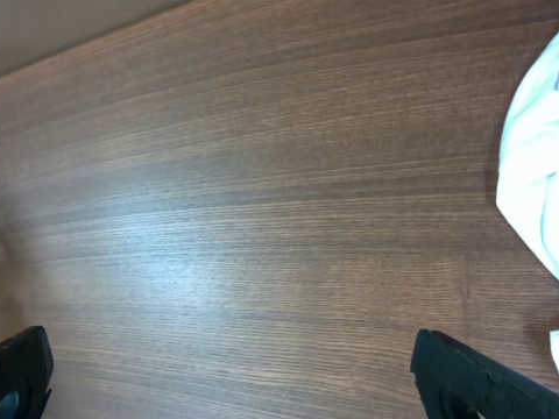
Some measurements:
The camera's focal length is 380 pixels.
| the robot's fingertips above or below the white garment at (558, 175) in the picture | below |
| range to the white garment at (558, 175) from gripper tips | 25.9 cm |
